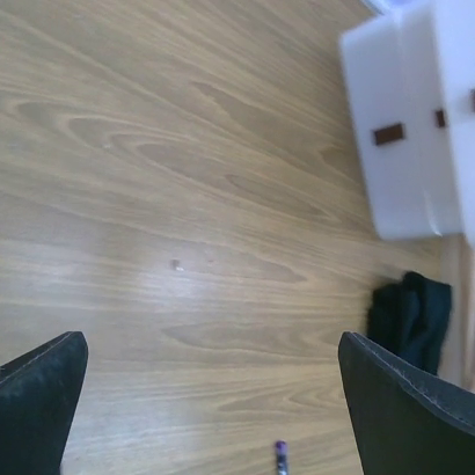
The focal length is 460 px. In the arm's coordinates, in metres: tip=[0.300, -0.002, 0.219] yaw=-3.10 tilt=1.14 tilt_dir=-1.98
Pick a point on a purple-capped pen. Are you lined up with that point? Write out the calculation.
Purple-capped pen: at (282, 451)
Spot straight below the gripper: (11, 333)
Gap right in the picture ≈ 0.265 m
Gap up in the picture ≈ -0.125 m
Picture right, in the arm's axes = (cos(yaw), sin(yaw)) = (cos(-3.10), sin(-3.10)) = (-0.999, -0.042)
Picture up, in the arm's axes = (-sin(yaw), cos(yaw)) = (0.042, -0.999)
Move = gap right * picture right + gap up * picture up = 0.265 * (-0.999, -0.042) + (-0.125) * (0.042, -0.999) = (-0.270, 0.114) m
Target = tip + move = (0.300, -0.002) + (-0.270, 0.114) = (0.030, 0.112) m
Length of the move = sqrt((-0.270)^2 + 0.114^2) = 0.293 m
Lined up (within 0.02 m)? 0.293 >= 0.02, so no
